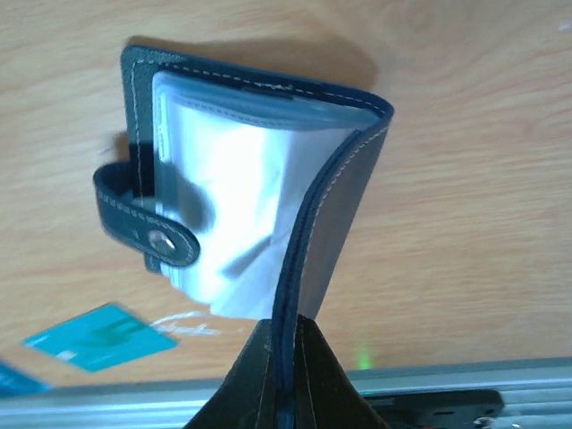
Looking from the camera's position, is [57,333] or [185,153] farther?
[57,333]

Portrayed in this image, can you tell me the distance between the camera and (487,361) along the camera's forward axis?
246 millimetres

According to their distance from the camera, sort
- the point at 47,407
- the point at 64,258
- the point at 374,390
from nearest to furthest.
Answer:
the point at 64,258
the point at 374,390
the point at 47,407

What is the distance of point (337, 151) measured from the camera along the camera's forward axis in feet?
0.326

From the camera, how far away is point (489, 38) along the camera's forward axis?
0.096 meters

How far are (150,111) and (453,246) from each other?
0.135m

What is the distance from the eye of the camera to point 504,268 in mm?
170

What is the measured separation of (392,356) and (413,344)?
0.020m

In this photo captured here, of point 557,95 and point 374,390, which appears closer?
point 557,95

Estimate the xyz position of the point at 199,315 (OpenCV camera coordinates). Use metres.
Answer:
(-0.048, 0.056, 0.196)

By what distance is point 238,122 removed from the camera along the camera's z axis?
94 mm

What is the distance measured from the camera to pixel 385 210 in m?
0.143

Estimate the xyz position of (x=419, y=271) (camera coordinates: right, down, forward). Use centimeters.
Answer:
(6.4, 2.7, 17.1)

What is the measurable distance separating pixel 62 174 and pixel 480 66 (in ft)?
0.471

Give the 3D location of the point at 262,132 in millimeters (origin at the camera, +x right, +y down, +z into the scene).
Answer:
(-6, -22, 94)

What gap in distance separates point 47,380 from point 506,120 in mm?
325

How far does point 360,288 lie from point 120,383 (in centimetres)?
20.3

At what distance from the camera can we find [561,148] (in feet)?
0.402

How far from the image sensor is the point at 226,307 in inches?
5.45

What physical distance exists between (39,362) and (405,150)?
268mm

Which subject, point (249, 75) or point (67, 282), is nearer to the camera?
point (249, 75)

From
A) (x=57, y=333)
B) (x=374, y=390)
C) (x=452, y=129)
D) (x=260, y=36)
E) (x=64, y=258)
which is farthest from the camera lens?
(x=374, y=390)

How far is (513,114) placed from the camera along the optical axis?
0.370 ft
